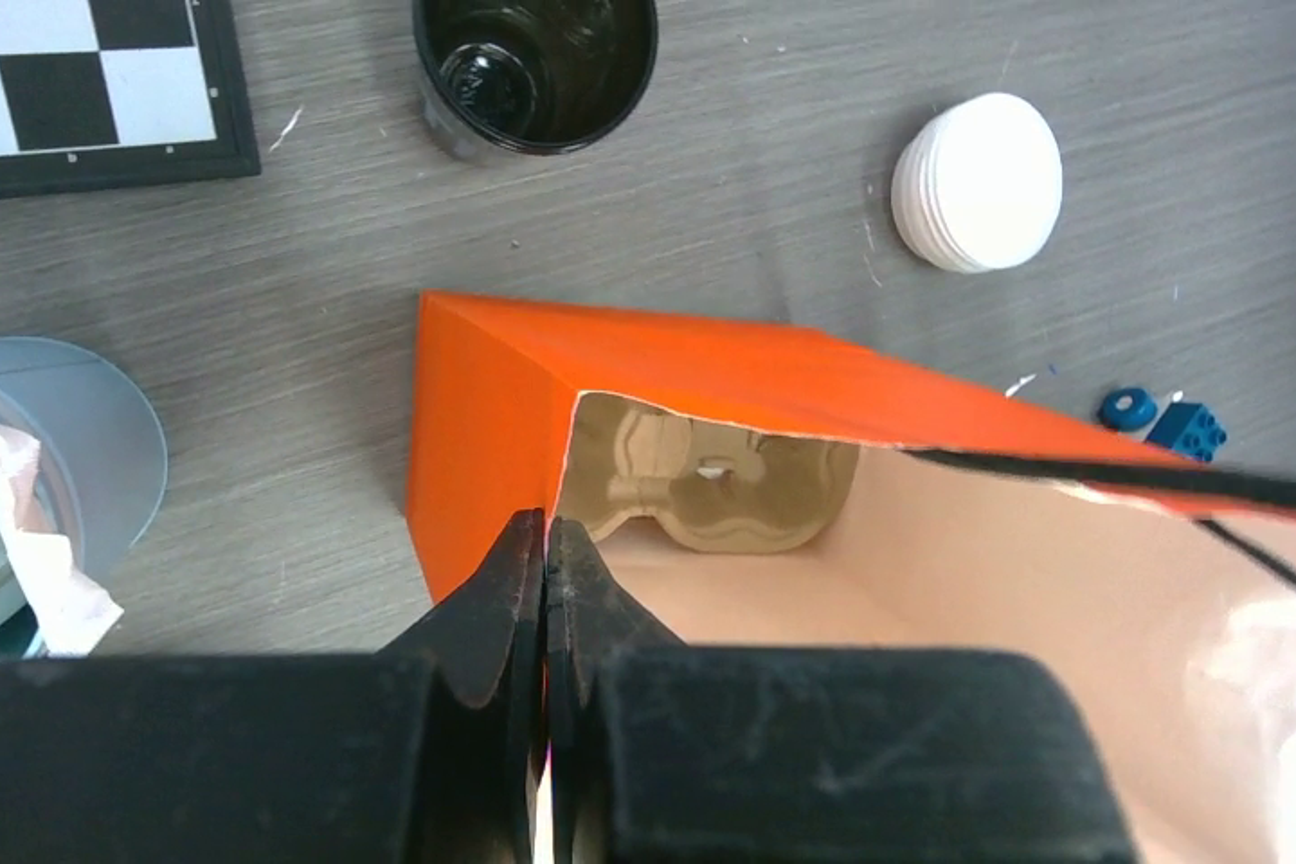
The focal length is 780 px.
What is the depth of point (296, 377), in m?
0.36
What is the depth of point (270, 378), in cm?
35.5
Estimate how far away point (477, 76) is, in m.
0.36
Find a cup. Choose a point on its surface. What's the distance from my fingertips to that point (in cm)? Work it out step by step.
Where the fingertips would meet: pixel (543, 530), depth ≈ 14.9 cm
Cup: pixel (531, 63), depth ≈ 36.3 cm
Ahead = object depth - fingertip depth = 36.3 - 14.9 = 21.4 cm
Right of the fingertips ≈ -0.9 cm
Down from the fingertips ≈ -19.2 cm
Straight-line distance = √(ahead² + right² + down²) = √(21.4² + (-0.9)² + (-19.2)²) = 28.8 cm
